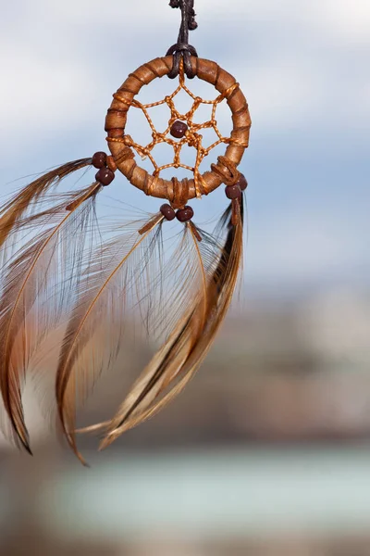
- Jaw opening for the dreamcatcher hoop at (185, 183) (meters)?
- 0.048 meters.
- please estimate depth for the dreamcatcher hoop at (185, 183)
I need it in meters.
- 0.399 meters.
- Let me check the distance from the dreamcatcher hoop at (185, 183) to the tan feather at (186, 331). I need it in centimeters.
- 5.2 centimeters.
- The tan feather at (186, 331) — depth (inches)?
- 16.2 inches.
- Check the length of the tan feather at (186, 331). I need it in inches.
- 3.9 inches.
